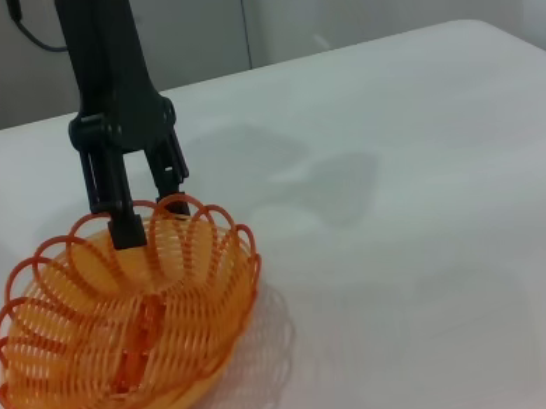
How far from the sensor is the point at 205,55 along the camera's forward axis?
75.82 inches

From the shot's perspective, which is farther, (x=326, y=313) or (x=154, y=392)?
(x=326, y=313)

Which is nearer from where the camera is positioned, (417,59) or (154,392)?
(154,392)

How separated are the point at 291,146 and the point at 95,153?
0.900ft

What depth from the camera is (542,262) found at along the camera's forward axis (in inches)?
21.11

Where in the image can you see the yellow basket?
[126,327]

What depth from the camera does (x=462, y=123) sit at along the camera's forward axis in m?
0.70

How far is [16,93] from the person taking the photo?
1927 millimetres

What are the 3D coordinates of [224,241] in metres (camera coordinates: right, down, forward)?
(-0.028, 0.022, 0.494)

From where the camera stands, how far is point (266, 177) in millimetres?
659

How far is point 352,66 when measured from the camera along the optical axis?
0.83m

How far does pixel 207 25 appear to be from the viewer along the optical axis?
188.8cm

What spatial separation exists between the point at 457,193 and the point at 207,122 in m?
0.25

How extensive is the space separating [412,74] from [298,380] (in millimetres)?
420

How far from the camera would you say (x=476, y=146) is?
2.205 feet

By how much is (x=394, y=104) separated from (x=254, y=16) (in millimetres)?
1060

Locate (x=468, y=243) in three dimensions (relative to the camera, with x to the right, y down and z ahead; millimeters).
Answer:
(128, 25, 561)

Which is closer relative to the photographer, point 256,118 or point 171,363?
point 171,363
